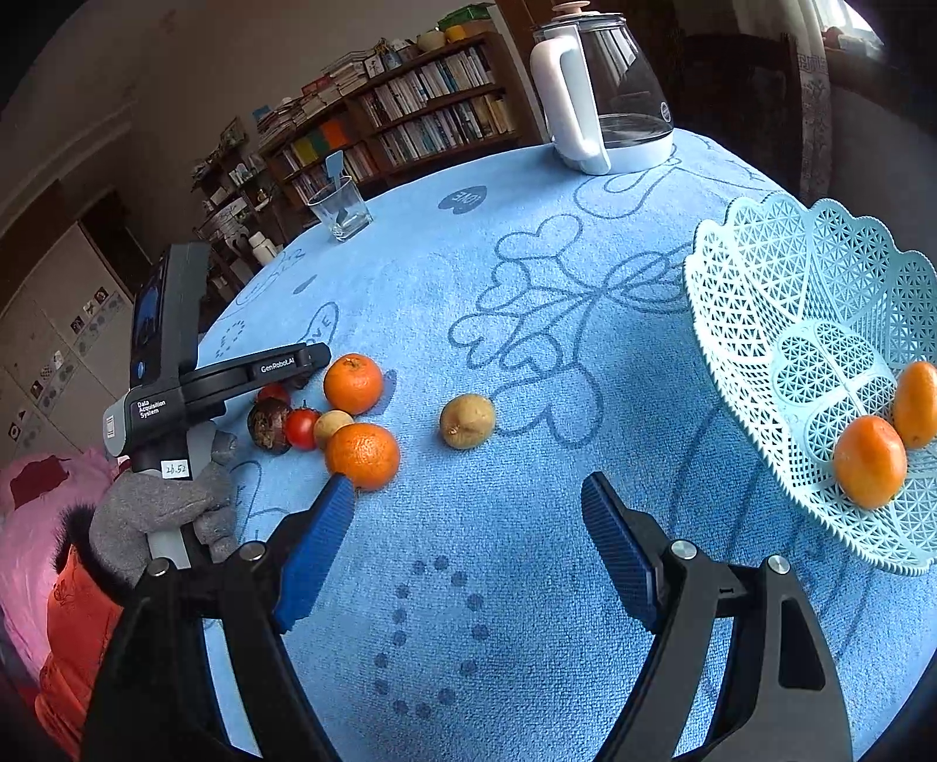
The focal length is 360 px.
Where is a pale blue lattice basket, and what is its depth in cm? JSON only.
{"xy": [761, 281], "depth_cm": 14.9}
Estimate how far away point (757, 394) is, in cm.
12.7
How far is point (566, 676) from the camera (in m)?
0.096
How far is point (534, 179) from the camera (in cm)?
36.2
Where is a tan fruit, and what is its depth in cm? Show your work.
Pixel: (467, 419)
Edges: (438, 422), (495, 422)
Size in pixels = 495 − 438 = 57 px
Actual size ≈ 2.7 cm
Distance = focal length × actual size / size in pixels = 360 × 2.7 / 57 = 17.1 cm
